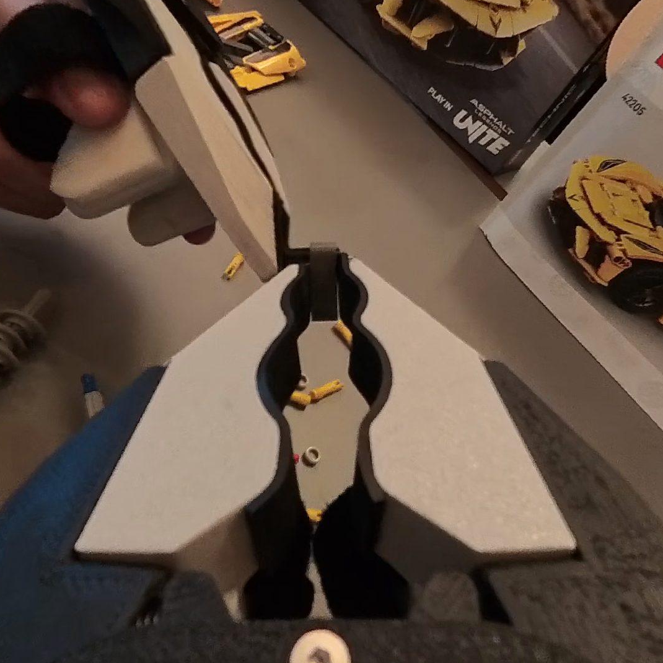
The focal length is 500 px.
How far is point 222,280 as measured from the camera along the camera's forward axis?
27.0cm

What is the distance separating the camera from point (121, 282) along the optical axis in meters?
0.244

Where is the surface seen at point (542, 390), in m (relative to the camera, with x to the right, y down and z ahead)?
(0.135, 0.037, 0.322)

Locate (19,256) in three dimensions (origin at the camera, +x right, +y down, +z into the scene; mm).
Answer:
(-145, -35, 230)

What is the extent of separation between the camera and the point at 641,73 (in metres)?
0.301

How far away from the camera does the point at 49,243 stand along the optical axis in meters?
0.241

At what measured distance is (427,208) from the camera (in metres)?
0.393

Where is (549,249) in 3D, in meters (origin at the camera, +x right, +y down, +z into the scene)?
(0.159, -0.061, 0.365)

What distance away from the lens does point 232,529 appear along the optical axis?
6.8cm

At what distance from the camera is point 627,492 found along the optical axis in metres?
0.072

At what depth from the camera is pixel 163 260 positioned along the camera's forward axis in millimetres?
262

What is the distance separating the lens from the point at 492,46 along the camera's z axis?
42.0 cm
